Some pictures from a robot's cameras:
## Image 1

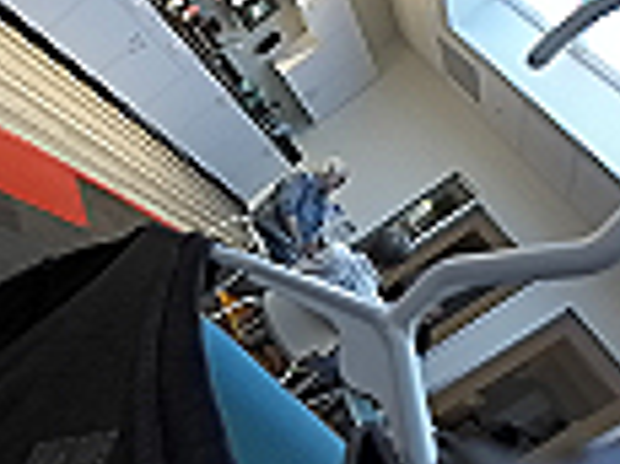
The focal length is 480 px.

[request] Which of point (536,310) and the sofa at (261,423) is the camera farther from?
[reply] Point (536,310).
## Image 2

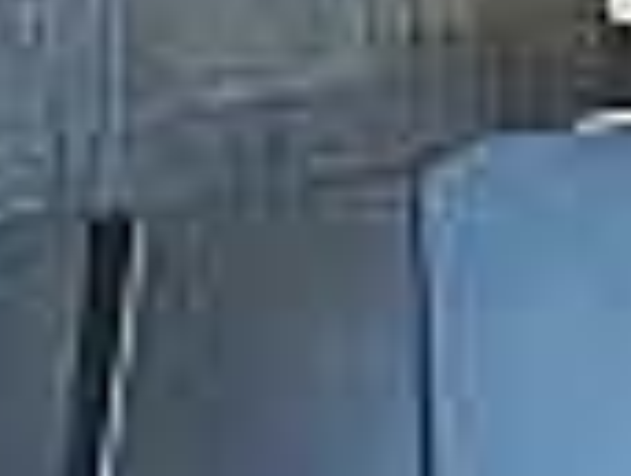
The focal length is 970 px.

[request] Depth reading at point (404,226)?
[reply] Approx. 0.49 meters.
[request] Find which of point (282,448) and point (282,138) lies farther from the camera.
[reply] Point (282,138).
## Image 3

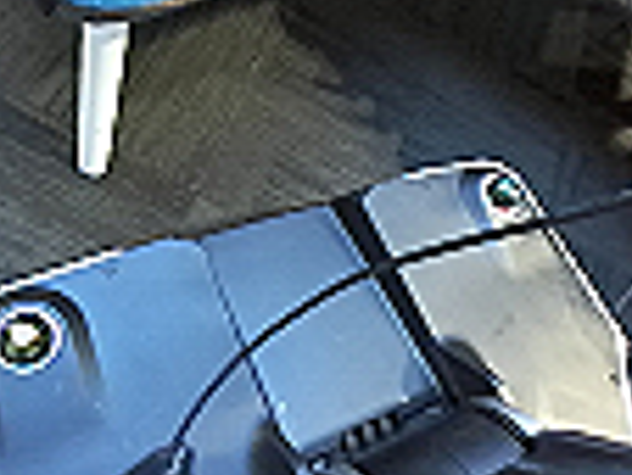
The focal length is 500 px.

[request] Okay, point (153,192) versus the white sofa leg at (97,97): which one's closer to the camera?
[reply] The white sofa leg at (97,97).
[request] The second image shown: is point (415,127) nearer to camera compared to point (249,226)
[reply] No.
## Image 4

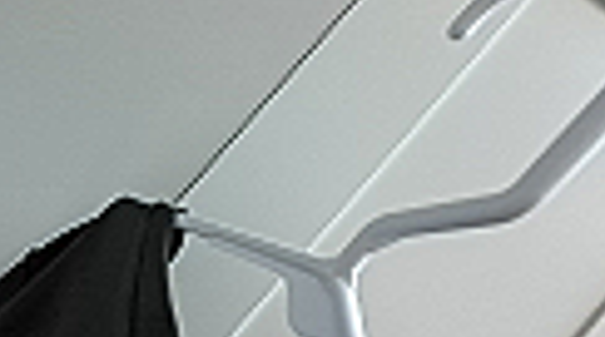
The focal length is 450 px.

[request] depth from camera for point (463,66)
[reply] Approx. 0.38 meters.
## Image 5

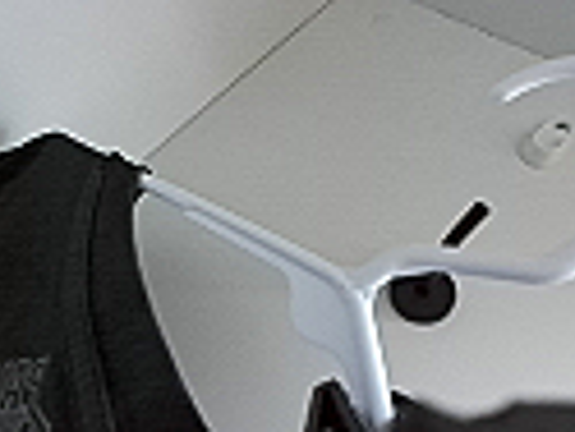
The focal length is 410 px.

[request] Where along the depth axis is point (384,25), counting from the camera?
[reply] Approx. 0.38 meters.
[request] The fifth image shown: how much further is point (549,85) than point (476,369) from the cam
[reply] Approx. 0.08 meters.
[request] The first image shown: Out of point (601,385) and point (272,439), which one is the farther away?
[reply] Point (601,385).
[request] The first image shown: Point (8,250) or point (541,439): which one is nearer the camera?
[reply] Point (8,250).
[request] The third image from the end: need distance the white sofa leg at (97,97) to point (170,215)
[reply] Approx. 0.22 meters.
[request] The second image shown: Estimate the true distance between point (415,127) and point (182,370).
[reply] Approx. 0.36 meters.
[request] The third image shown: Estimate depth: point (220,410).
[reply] Approx. 0.43 meters.
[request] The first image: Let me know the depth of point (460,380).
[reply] Approx. 4.18 meters.
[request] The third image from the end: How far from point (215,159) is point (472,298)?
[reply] Approx. 0.48 meters.
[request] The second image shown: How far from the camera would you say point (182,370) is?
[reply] Approx. 0.50 meters.
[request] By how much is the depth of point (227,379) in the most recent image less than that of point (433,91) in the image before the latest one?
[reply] 0.11 meters.
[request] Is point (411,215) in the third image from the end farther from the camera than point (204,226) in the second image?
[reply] Yes.
